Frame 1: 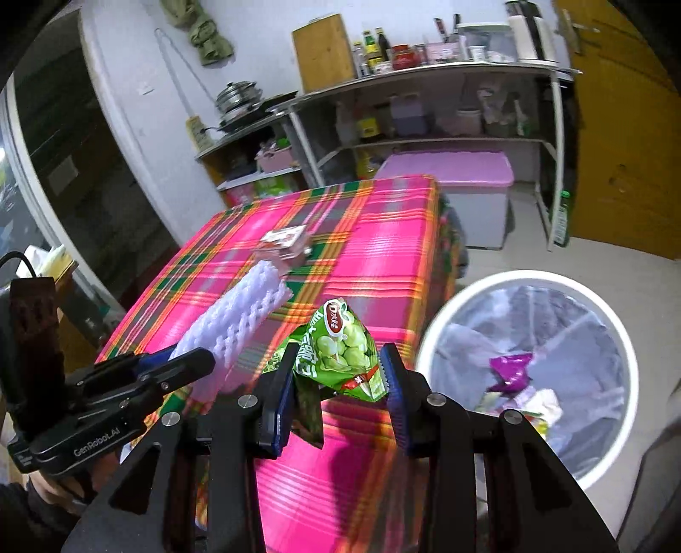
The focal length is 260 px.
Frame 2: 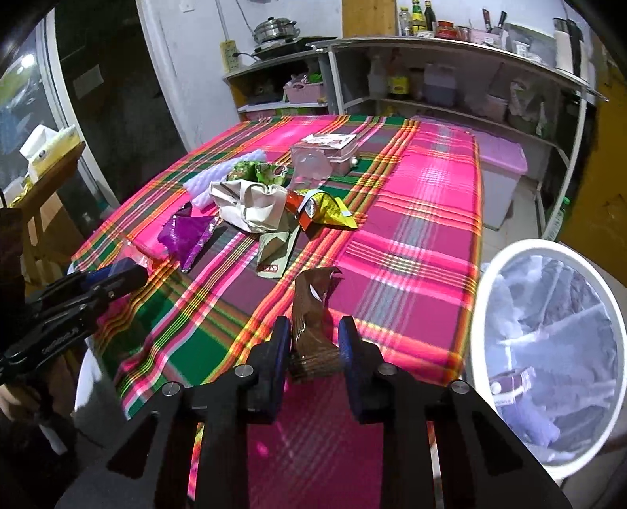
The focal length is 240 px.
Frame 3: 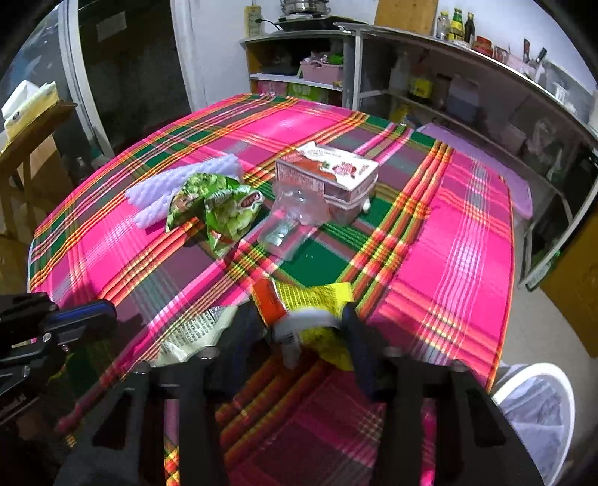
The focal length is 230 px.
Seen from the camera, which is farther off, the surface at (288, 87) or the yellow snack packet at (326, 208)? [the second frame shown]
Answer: the surface at (288, 87)
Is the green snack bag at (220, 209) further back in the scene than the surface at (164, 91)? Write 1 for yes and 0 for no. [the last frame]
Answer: 0
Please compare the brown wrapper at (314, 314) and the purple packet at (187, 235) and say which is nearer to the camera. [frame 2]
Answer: the brown wrapper
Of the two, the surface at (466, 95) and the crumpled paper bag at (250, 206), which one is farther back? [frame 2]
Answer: the surface at (466, 95)
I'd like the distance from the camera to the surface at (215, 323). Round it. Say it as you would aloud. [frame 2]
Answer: sixteen centimetres
